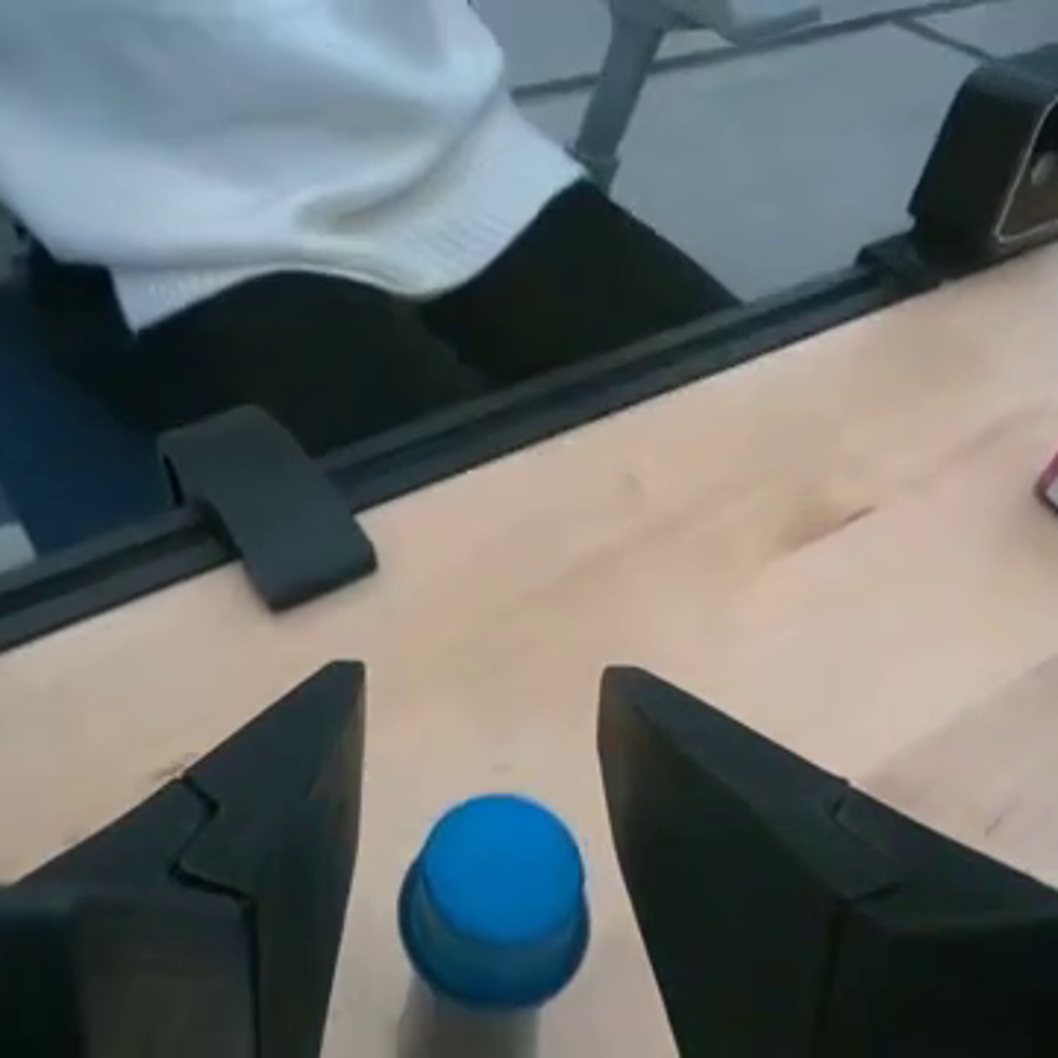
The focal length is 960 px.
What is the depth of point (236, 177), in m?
0.568
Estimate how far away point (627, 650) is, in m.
0.189
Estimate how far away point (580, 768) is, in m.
0.171
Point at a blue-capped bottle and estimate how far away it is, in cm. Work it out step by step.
Location: (495, 891)
Opposite edges: (401, 927), (586, 927)
Size in the image = 586 - 401 = 185 px
Real size: about 1.9 cm
Depth = focal length * real size / size in the image = 960 * 1.9 / 185 = 9.9 cm
